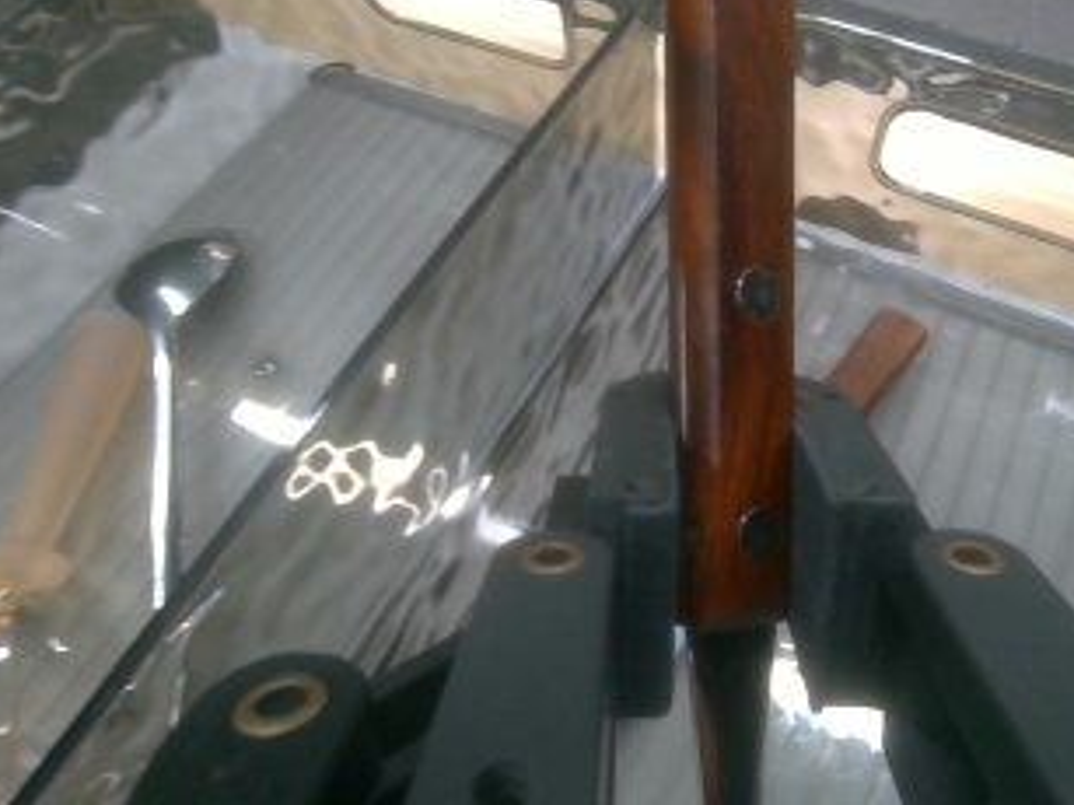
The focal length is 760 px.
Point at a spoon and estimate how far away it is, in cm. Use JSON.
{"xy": [173, 274], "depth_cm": 23.2}
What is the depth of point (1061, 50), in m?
1.369
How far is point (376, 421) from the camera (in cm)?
15.8
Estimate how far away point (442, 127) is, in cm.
28.7
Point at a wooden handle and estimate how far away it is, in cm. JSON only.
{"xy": [19, 565], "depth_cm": 18.6}
